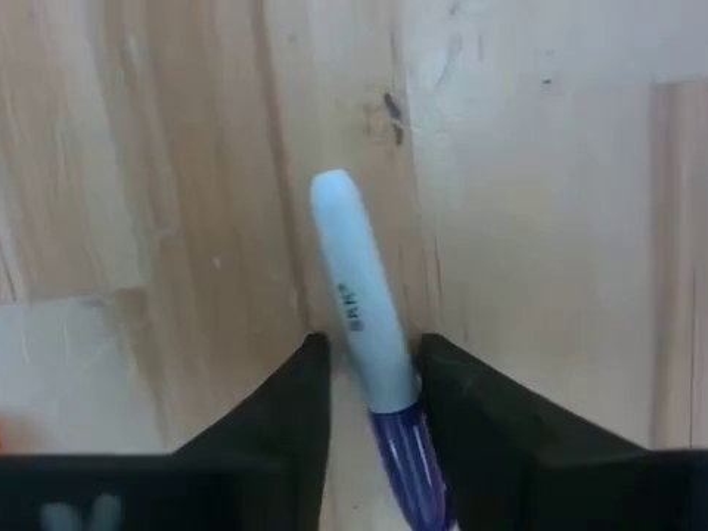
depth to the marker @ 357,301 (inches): 3.8
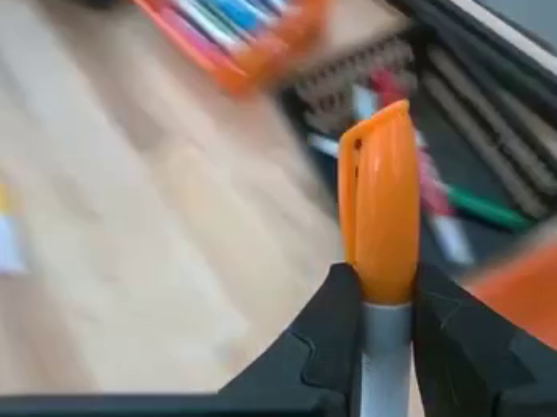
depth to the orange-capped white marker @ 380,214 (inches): 3.7
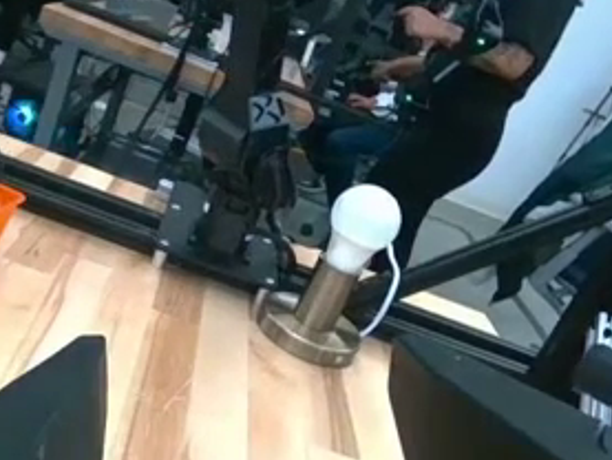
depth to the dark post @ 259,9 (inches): 22.9
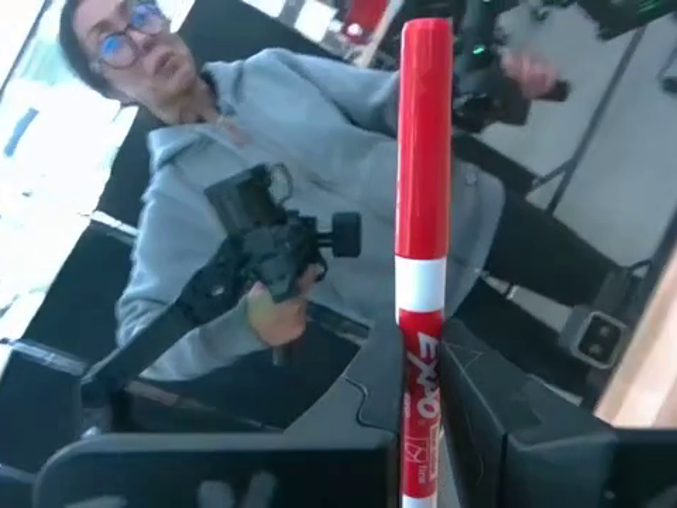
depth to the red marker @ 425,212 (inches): 3.6
